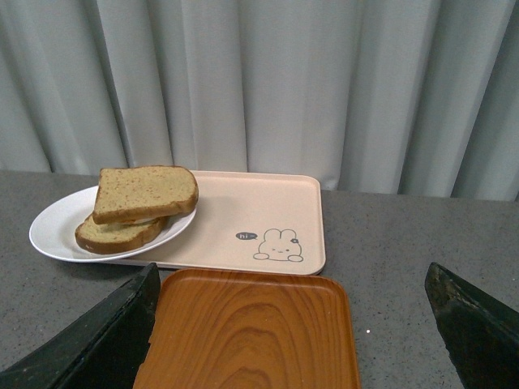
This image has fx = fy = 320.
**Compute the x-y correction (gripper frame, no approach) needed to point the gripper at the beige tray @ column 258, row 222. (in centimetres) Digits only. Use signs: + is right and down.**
-1.2, 22.7

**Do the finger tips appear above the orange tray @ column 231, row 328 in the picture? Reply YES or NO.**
YES.

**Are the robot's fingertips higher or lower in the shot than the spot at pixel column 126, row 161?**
Lower.

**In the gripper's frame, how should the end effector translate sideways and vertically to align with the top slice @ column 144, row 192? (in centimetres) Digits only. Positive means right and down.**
-17.3, 15.2

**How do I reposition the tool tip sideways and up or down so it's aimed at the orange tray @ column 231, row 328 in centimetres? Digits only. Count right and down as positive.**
-4.0, 23.1

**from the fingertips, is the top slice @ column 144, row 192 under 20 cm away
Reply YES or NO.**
NO.

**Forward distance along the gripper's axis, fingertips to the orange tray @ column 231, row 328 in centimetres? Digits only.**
15.8

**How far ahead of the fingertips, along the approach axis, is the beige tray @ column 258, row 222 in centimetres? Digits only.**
35.9

